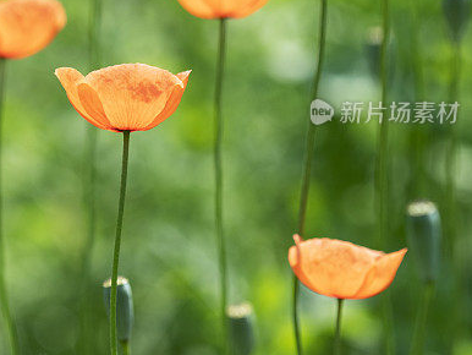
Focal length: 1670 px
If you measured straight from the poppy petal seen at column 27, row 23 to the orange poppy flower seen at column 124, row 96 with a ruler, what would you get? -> ~12cm
